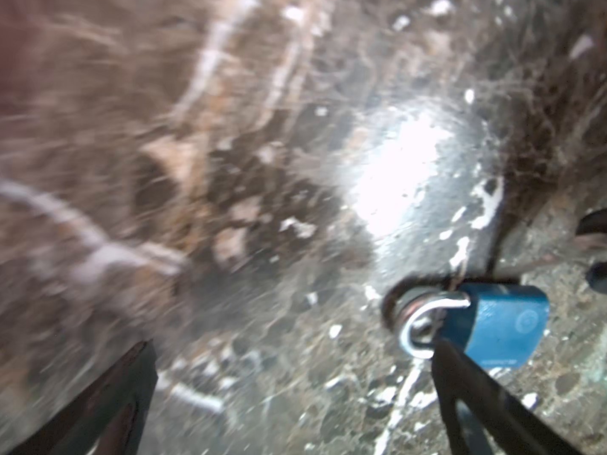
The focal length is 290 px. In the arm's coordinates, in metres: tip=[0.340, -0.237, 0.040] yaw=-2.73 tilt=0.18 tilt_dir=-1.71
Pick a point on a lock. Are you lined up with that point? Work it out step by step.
Lock: pixel (497, 325)
Spot straight below the gripper: (282, 306)
Gap right in the picture: about 0.087 m
Gap up in the picture: about -0.006 m
Picture right, in the arm's axes = (cos(yaw), sin(yaw)) = (cos(-2.73), sin(-2.73)) = (-0.916, -0.400)
Picture up, in the arm's axes = (-sin(yaw), cos(yaw)) = (0.400, -0.916)
Move = gap right * picture right + gap up * picture up = 0.087 * (-0.916, -0.400) + (-0.006) * (0.400, -0.916) = (-0.082, -0.029) m
Target = tip + move = (0.340, -0.237) + (-0.082, -0.029) = (0.258, -0.266) m
Distance to move = sqrt((-0.082)^2 + (-0.029)^2) = 0.087 m
Lined up (within 0.02 m)? 0.087 >= 0.02, so no
